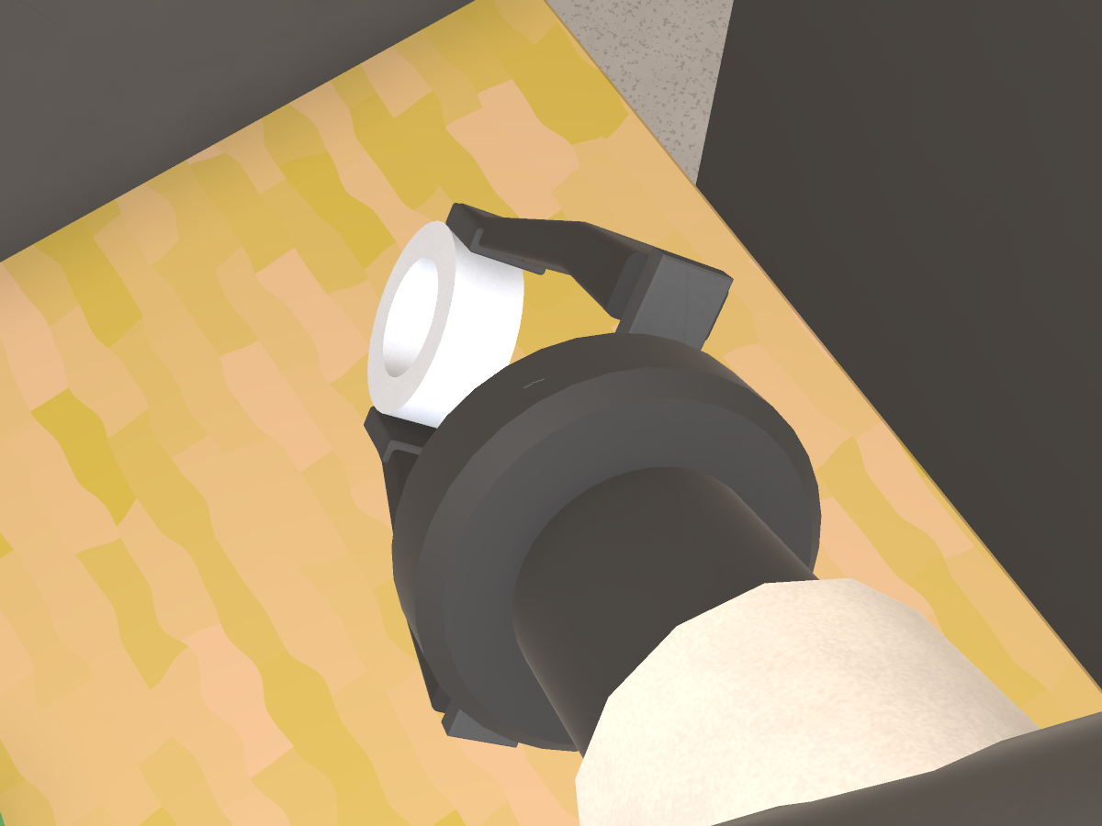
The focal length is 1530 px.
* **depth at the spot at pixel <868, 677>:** 20.0 cm
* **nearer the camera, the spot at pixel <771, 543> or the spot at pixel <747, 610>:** the spot at pixel <747, 610>
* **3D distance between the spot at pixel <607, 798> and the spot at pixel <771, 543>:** 5.7 cm
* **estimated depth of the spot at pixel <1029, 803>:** 16.4 cm
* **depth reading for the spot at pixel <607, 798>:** 21.4 cm
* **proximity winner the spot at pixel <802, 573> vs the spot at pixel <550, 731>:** the spot at pixel <802, 573>
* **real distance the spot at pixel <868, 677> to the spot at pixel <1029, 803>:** 3.8 cm
